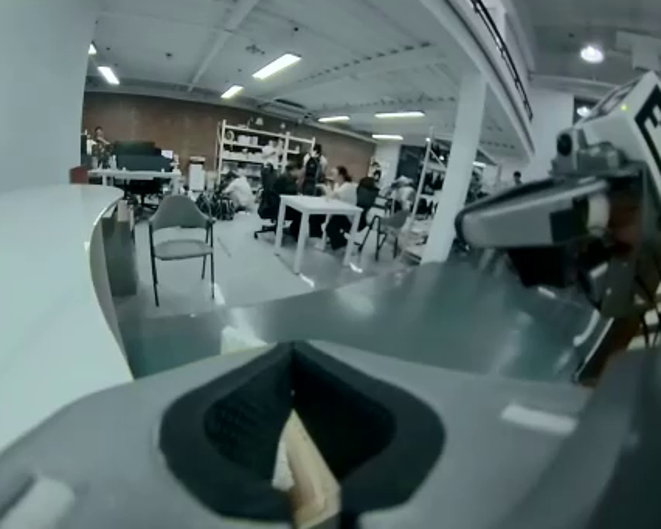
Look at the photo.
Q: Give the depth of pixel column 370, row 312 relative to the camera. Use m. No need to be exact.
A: about 1.7 meters
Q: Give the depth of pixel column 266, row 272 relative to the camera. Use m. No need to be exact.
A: about 2.4 meters
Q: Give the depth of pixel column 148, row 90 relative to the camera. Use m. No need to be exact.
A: about 3.1 meters
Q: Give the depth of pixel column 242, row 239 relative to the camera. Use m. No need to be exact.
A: about 3.0 meters
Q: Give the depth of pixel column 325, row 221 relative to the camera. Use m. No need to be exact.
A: about 3.3 meters
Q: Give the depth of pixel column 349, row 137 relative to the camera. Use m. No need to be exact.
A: about 4.7 meters
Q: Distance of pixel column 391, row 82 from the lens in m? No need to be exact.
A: about 3.4 meters
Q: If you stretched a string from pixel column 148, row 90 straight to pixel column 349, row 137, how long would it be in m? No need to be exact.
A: about 4.7 meters
